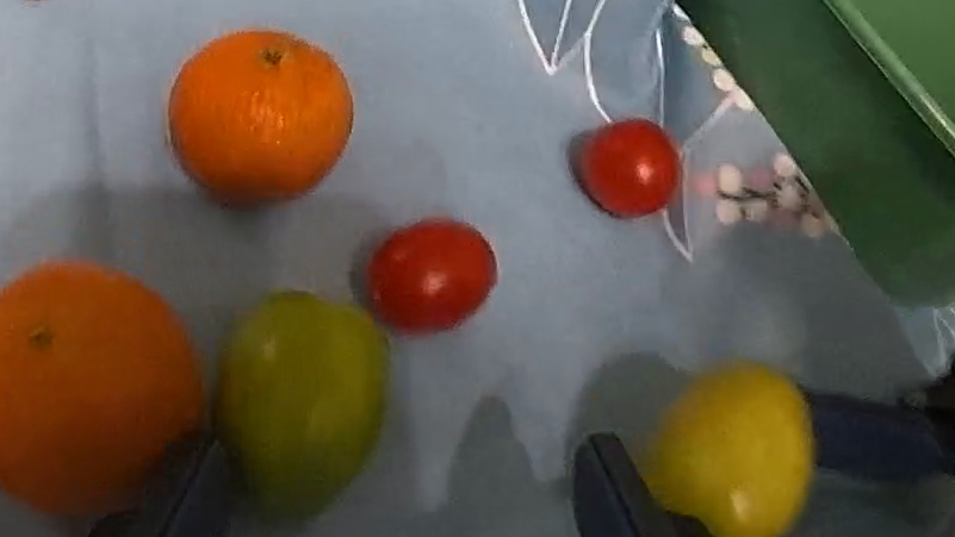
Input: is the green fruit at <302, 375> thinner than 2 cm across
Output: no
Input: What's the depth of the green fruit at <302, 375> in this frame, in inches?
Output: 4.9 in
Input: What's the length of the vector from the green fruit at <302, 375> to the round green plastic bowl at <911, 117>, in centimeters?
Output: 17.4 cm
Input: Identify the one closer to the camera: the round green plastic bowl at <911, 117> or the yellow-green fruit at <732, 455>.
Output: the yellow-green fruit
